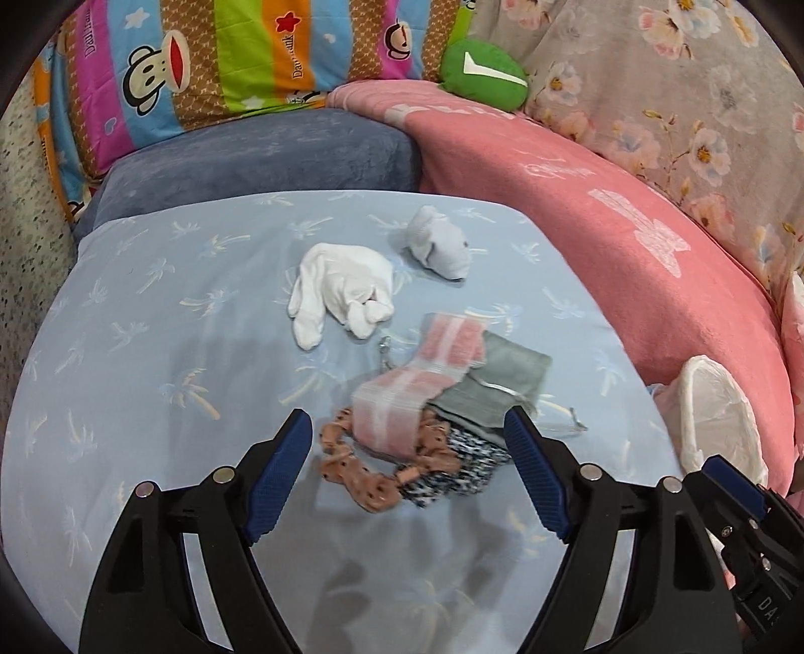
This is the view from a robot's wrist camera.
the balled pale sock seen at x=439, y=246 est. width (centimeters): 4.7
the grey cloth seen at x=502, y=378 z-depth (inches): 8.5
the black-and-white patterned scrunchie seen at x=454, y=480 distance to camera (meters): 0.155
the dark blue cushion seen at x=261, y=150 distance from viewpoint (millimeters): 474
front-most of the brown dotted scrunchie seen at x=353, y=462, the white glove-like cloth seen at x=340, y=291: brown dotted scrunchie
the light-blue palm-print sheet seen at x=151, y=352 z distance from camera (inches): 7.1
